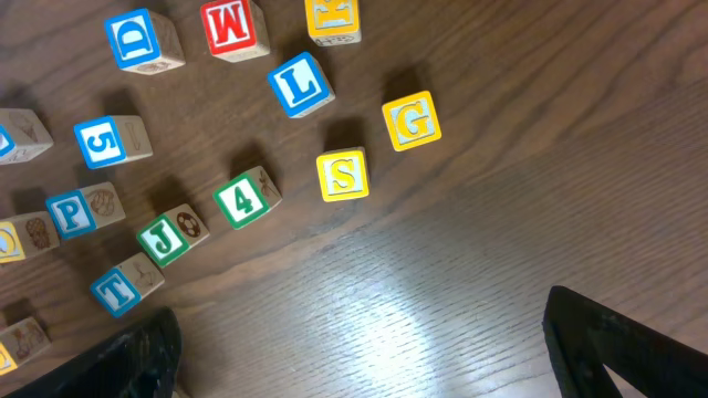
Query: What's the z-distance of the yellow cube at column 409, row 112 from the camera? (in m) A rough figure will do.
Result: 0.22 m.
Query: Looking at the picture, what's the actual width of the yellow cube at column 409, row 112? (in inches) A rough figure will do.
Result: 1 in.
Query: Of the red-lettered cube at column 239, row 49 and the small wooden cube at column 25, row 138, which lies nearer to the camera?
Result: The red-lettered cube.
